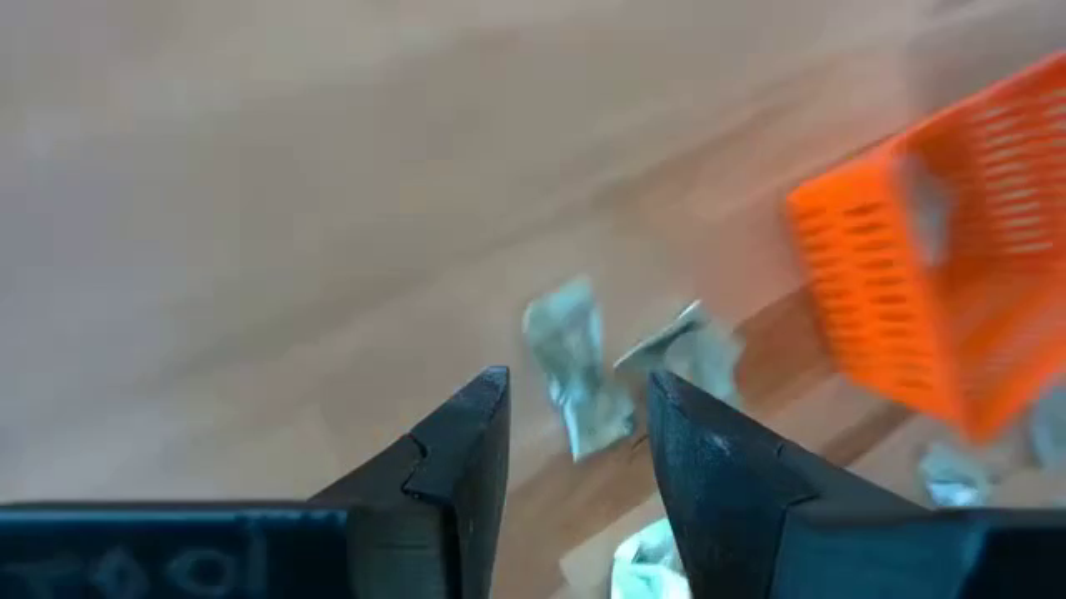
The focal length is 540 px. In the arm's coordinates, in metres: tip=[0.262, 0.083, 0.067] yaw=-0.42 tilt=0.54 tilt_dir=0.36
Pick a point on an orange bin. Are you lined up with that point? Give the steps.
Orange bin: at (968, 280)
Spot straight below the gripper: (478, 366)
Gap right in the picture: about 0.254 m
Gap up in the picture: about 0.035 m
Picture right, in the arm's axes = (cos(yaw), sin(yaw)) = (cos(-0.42), sin(-0.42)) = (0.913, -0.408)
Picture up, in the arm's axes = (-sin(yaw), cos(yaw)) = (0.408, 0.913)
Move = gap right * picture right + gap up * picture up = 0.254 * (0.913, -0.408) + 0.035 * (0.408, 0.913) = (0.246, -0.072) m
New position = tip + move = (0.262, 0.083) + (0.246, -0.072) = (0.508, 0.011) m
Distance to move = sqrt(0.246^2 + (-0.072)^2) = 0.256 m
Lined up (within 0.02 m)? 0.256 >= 0.02, so no
